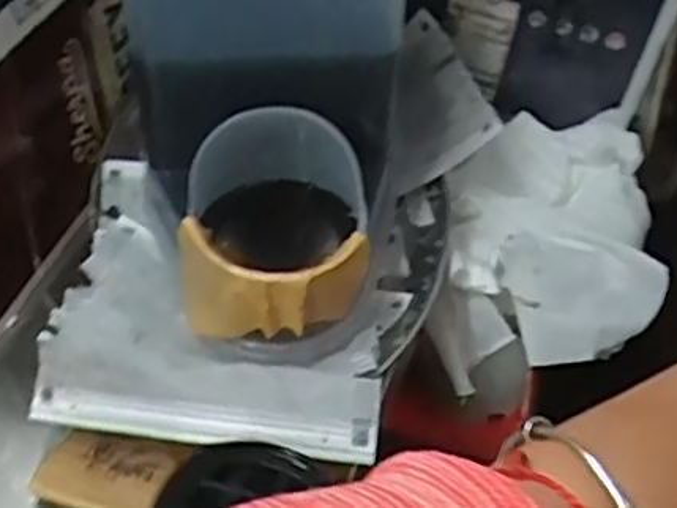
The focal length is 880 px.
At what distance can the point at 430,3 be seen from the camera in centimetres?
58.8

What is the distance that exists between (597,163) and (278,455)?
329 mm

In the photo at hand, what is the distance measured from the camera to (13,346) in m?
0.529

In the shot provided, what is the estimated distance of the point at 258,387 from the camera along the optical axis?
412 millimetres

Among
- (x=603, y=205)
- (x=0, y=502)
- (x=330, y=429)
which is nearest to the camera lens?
(x=330, y=429)

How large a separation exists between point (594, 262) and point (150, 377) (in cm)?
26.9

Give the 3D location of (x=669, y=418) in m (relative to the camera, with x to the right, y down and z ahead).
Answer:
(0.109, 0.055, 0.294)

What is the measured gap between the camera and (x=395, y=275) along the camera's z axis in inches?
19.31

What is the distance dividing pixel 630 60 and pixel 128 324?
375 mm

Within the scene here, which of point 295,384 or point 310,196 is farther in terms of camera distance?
point 310,196

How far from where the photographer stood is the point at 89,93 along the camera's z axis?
1.817 feet

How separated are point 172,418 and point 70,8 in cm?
25.5

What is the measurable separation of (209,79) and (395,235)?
0.484 feet

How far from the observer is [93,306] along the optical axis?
1.477 feet

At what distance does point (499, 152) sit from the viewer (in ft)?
1.920

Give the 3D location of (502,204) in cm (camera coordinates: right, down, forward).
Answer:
(10.1, -3.1, 54.7)

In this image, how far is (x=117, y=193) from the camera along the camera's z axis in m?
0.525

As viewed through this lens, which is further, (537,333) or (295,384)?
(537,333)

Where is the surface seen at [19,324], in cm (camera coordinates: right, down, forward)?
(-19.2, 4.2, 52.7)

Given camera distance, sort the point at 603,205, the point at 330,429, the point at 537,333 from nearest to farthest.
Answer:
1. the point at 330,429
2. the point at 537,333
3. the point at 603,205

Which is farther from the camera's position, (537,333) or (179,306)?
(537,333)

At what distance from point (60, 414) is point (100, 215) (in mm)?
128

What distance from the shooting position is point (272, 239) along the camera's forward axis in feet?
1.525
